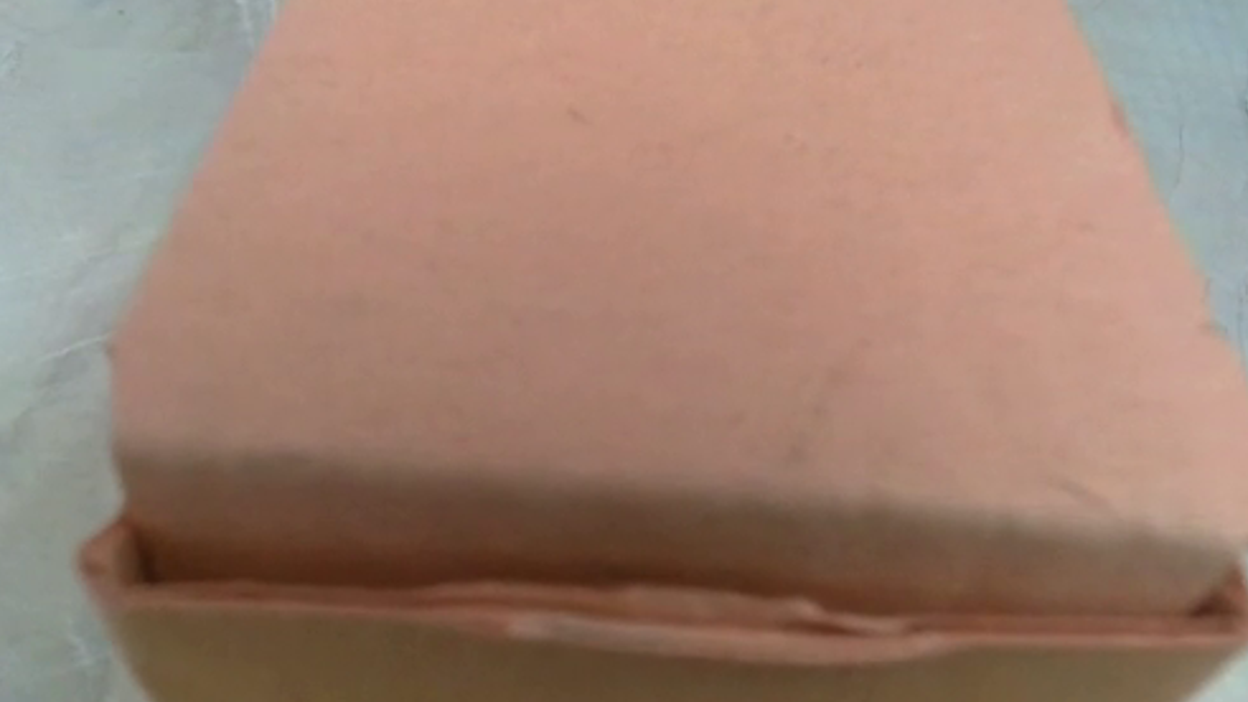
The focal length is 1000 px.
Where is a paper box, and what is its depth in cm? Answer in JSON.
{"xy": [692, 448], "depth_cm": 3.8}
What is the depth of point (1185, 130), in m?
0.240
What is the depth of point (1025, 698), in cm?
4.1
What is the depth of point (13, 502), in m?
0.149
